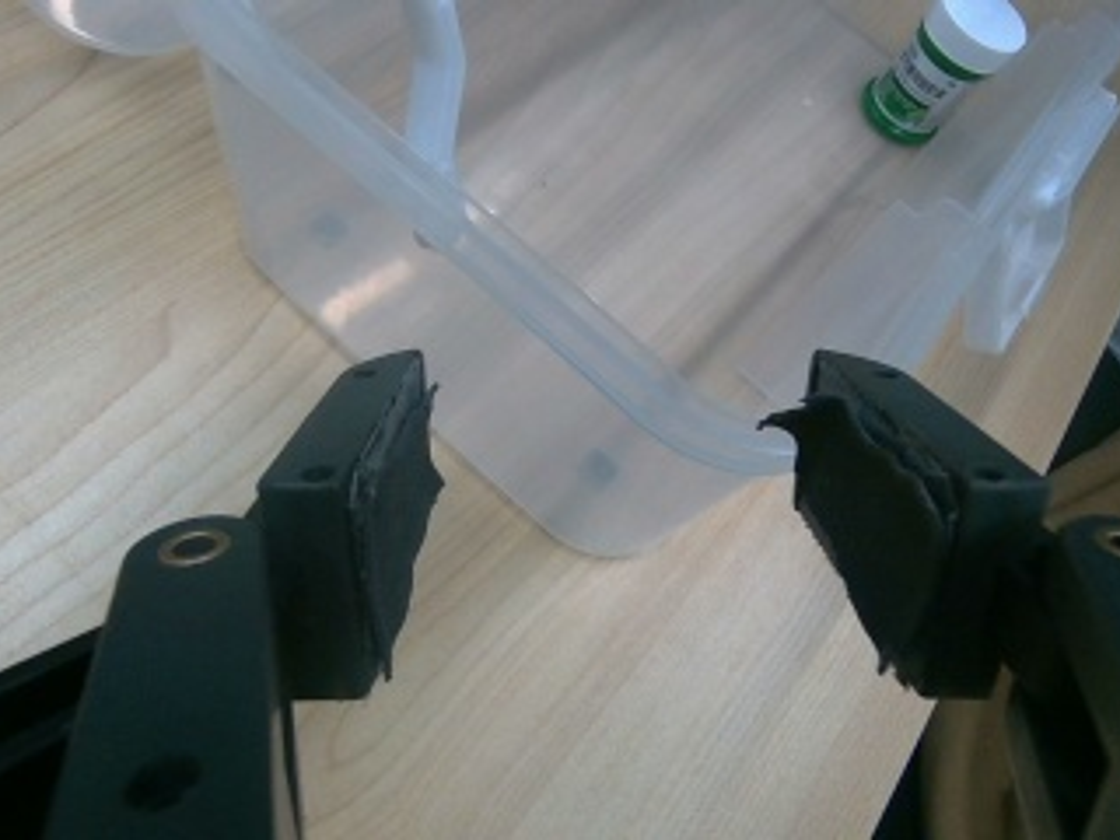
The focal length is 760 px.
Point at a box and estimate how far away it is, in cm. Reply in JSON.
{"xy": [642, 222], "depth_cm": 28.9}
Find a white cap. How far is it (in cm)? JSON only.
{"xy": [978, 40], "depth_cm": 29.6}
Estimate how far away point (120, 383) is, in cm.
21.6
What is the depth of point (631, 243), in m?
0.283
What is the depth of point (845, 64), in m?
0.362
